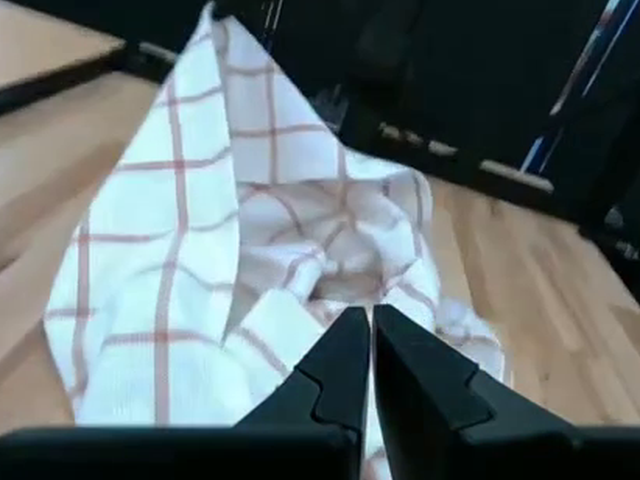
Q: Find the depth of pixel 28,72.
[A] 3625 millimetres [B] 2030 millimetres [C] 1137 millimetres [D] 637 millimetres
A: D
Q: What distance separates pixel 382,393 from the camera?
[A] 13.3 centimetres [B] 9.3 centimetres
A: B
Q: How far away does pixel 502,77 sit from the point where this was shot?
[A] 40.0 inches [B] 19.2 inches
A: A
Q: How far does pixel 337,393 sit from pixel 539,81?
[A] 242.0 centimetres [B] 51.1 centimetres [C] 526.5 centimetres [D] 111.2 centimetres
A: D
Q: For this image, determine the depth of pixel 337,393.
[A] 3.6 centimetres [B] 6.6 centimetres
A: B
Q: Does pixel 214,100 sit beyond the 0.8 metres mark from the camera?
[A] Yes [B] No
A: B
